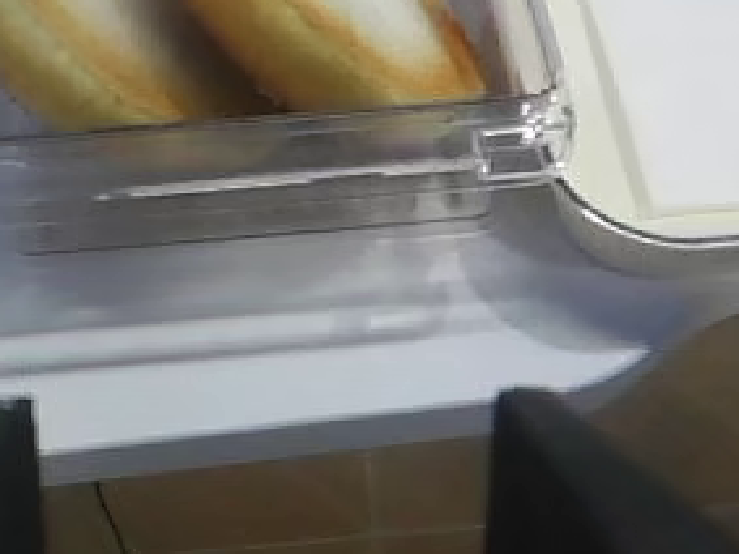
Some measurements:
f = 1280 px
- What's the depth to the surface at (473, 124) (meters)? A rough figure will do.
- ~0.27m
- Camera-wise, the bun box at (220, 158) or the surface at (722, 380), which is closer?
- the bun box at (220, 158)
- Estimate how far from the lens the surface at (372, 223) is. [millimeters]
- ~296mm
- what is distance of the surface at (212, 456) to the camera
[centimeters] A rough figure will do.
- ~29cm
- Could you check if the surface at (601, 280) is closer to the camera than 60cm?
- yes
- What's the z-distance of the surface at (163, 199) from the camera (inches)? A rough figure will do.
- ~10in
